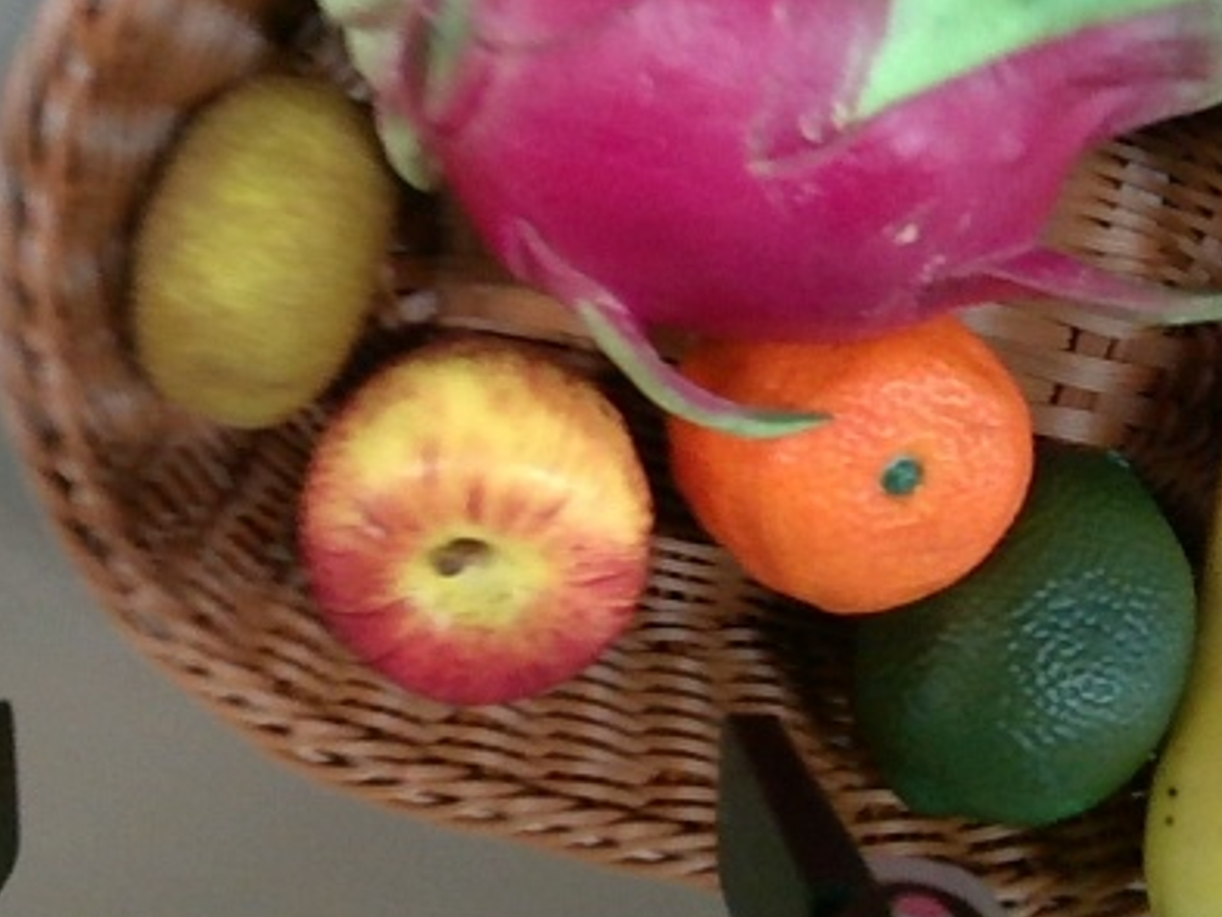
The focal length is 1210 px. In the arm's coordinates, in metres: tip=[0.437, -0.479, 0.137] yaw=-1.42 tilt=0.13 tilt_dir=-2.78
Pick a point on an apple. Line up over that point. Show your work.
Apple: at (474, 508)
Going straight down, the gripper lands at: (380, 582)
Error right in the picture ≈ 0.019 m
Error up in the picture ≈ 0.015 m
Picture right, in the arm's axes = (cos(yaw), sin(yaw)) = (cos(-1.42), sin(-1.42)) = (0.150, -0.989)
Picture up, in the arm's axes = (-sin(yaw), cos(yaw)) = (0.989, 0.150)
Move = error right × picture right + error up × picture up = 0.019 × (0.150, -0.989) + 0.015 × (0.989, 0.150) = (0.018, -0.017) m
Target = tip + move = (0.437, -0.479) + (0.018, -0.017) = (0.455, -0.496) m
Distance to move = √(0.018² + (-0.017)²) = 0.025 m
Already lined up (within 0.02 m)? 0.025 ≥ 0.02, so no
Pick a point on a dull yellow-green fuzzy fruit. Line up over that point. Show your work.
Dull yellow-green fuzzy fruit: at (265, 228)
Going straight down, the gripper lands at: (380, 582)
Error right in the picture ≈ -0.017 m
Error up in the picture ≈ 0.068 m
Picture right, in the arm's axes = (cos(yaw), sin(yaw)) = (cos(-1.42), sin(-1.42)) = (0.150, -0.989)
Picture up, in the arm's axes = (-sin(yaw), cos(yaw)) = (0.989, 0.150)
Move = error right × picture right + error up × picture up = -0.017 × (0.150, -0.989) + 0.068 × (0.989, 0.150) = (0.065, 0.027) m
Target = tip + move = (0.437, -0.479) + (0.065, 0.027) = (0.502, -0.452) m
Distance to move = √(0.065² + 0.027²) = 0.070 m
Already lined up (within 0.02 m)? 0.070 ≥ 0.02, so no
